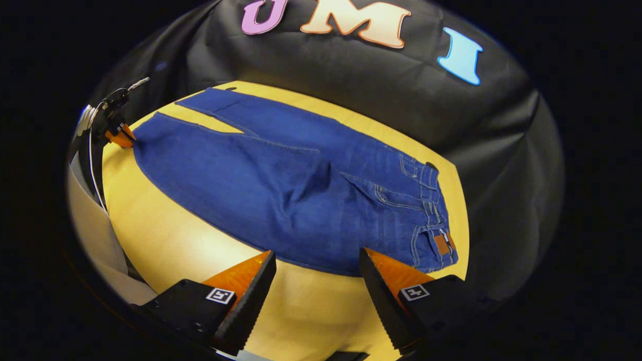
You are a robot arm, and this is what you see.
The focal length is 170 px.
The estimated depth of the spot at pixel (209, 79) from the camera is 0.621 m.
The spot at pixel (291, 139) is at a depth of 0.336 m.
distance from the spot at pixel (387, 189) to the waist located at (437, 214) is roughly 0.125 m
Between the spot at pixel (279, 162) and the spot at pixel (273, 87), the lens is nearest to the spot at pixel (279, 162).
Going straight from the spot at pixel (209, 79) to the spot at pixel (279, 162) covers 0.913 m.
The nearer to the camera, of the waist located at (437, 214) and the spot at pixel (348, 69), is the waist located at (437, 214).
